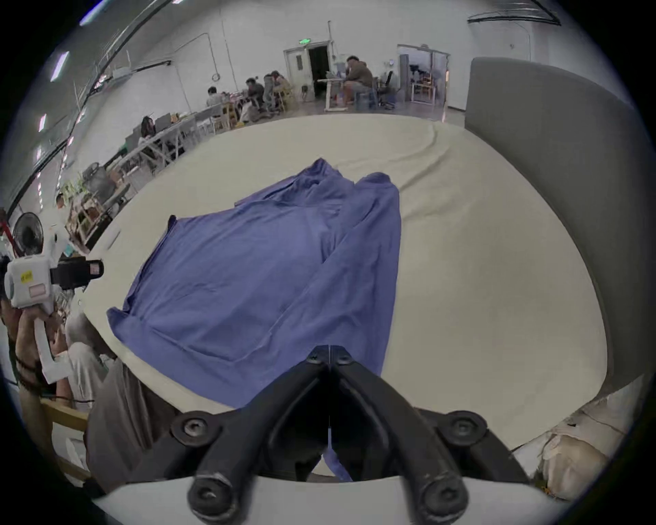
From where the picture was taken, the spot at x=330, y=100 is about 3.234 m away.
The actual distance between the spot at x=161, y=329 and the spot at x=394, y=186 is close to 0.518 m.
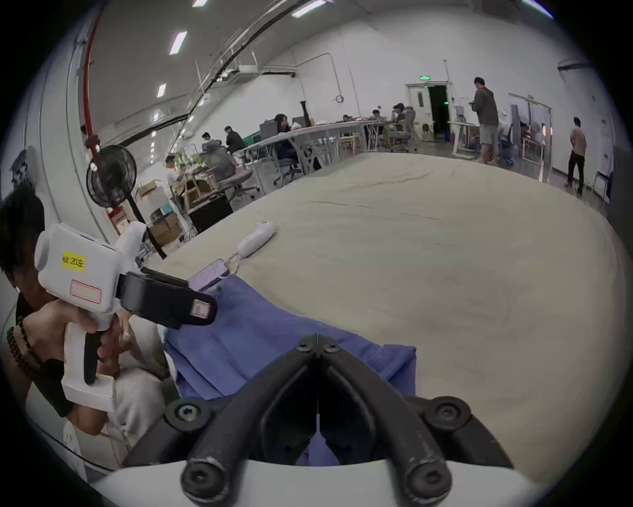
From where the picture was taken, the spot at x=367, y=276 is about 0.289 m away.
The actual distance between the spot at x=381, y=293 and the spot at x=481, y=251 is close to 0.222 m.
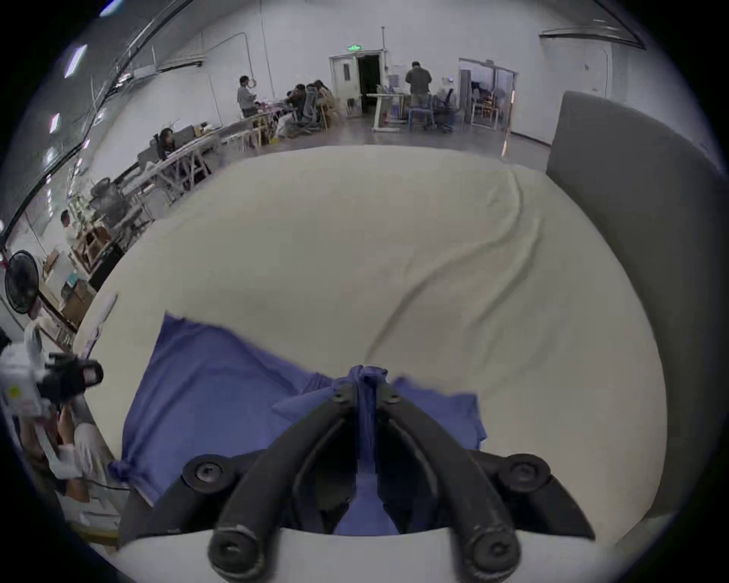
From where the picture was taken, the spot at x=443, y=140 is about 2.913 m away.
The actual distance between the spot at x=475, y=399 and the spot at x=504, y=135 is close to 6.831 m.
